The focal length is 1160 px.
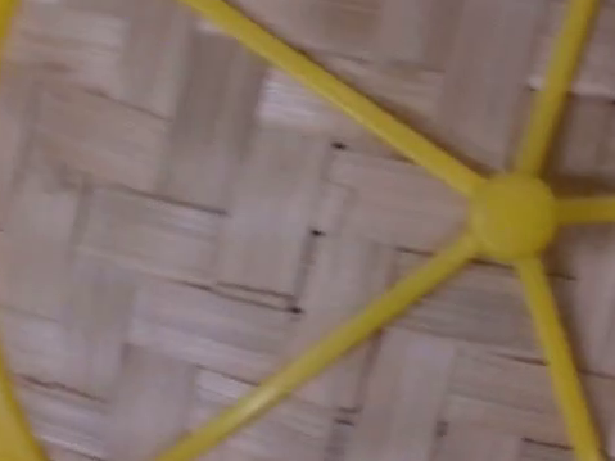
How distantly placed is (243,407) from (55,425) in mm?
39

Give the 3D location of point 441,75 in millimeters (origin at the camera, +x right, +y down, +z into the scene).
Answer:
(22, -26, 193)

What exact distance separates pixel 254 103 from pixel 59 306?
0.053 metres

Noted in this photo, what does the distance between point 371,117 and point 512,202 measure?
0.104 ft

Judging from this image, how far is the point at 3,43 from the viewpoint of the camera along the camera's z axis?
8.57 inches

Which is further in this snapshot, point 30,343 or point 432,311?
point 30,343

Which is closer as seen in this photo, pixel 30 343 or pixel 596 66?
pixel 596 66

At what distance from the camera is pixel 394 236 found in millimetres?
193

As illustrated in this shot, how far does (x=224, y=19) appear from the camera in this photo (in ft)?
0.668

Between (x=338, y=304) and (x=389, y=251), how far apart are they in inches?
0.50

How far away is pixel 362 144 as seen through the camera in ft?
0.640

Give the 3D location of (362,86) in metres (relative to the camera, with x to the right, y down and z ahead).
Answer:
(0.009, -0.024, 0.196)

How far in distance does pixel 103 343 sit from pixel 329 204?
5.0 cm

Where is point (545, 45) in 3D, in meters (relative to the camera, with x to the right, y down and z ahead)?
(0.039, -0.030, 0.190)

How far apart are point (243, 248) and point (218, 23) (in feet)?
0.128

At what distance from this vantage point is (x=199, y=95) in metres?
0.204

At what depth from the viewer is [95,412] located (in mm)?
215

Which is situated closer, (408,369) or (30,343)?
(408,369)

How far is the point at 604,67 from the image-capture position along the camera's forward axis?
18.8 cm

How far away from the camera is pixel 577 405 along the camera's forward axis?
0.620 feet

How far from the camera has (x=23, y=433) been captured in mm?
220
